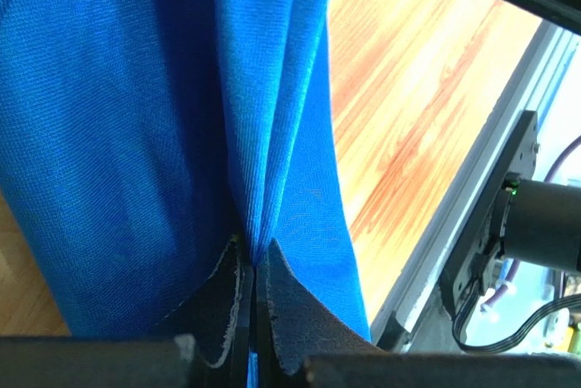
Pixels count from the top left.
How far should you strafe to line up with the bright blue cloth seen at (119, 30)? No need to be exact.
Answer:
Left by 0.03 meters.
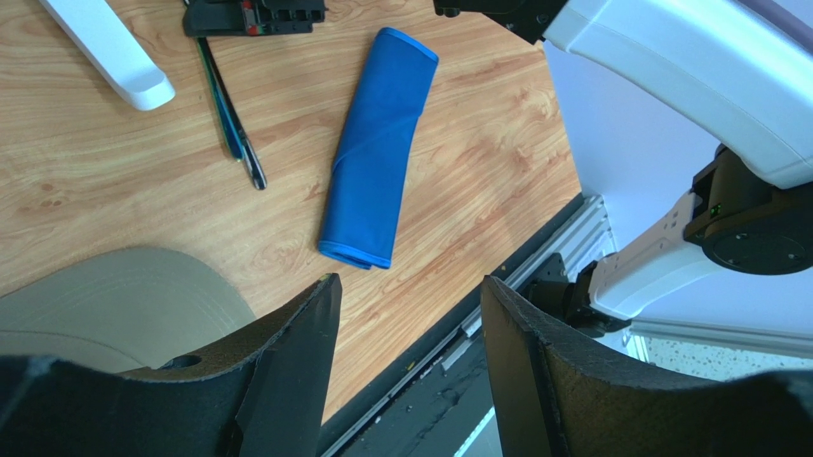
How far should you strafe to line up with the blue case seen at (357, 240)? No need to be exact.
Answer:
Left by 0.05 meters.
